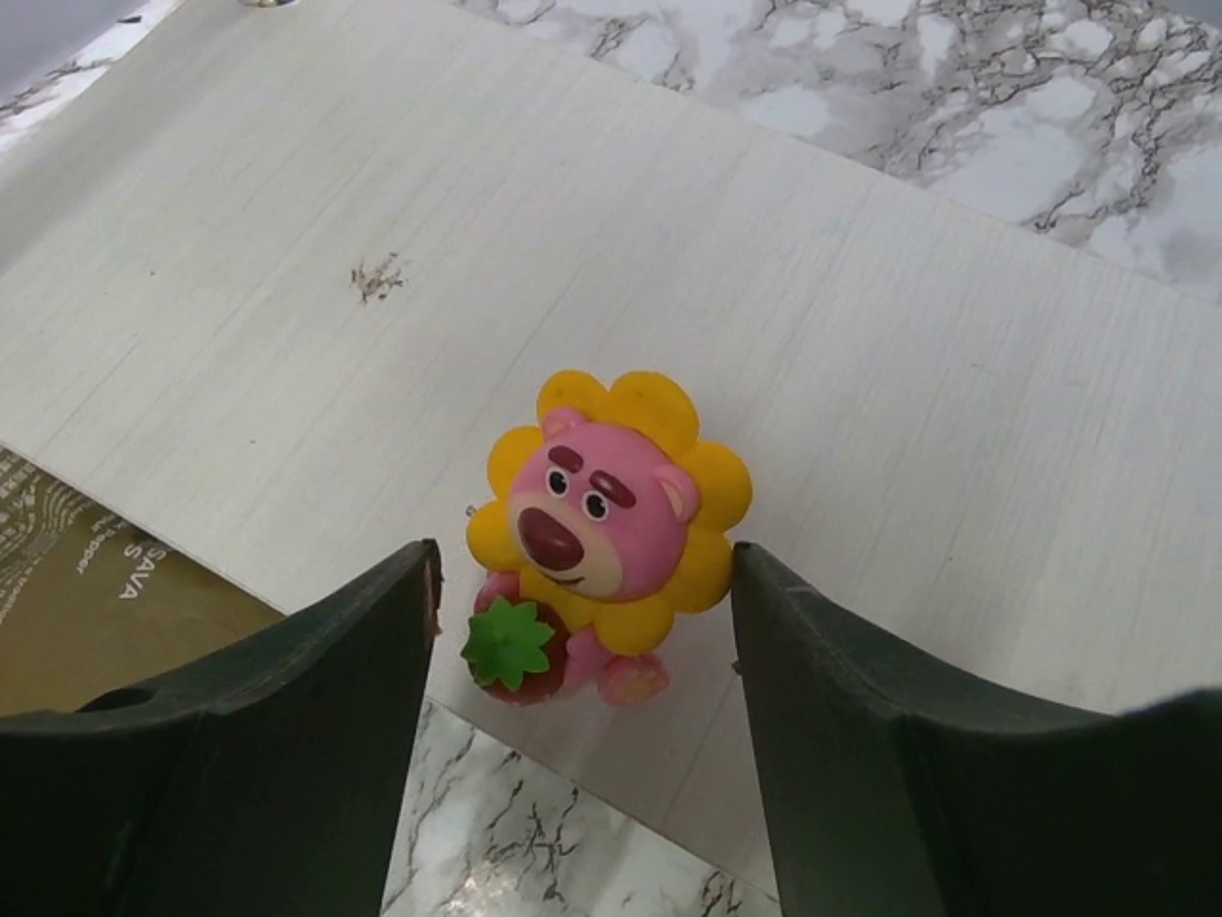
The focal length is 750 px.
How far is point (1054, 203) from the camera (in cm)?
31.0
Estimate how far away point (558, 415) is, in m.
0.141
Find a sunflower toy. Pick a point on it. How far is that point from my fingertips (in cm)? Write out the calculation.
Where the fingertips would meet: pixel (584, 562), depth ≈ 14.9 cm
Sunflower toy: pixel (600, 539), depth ≈ 12.9 cm
Ahead = object depth - fingertip depth = 12.9 - 14.9 = -2.0 cm
Right of the fingertips ≈ 0.4 cm
Down from the fingertips ≈ -0.6 cm
Total distance = √(ahead² + right² + down²) = √((-2.0)² + 0.4² + (-0.6)²) = 2.1 cm
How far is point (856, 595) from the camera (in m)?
0.181
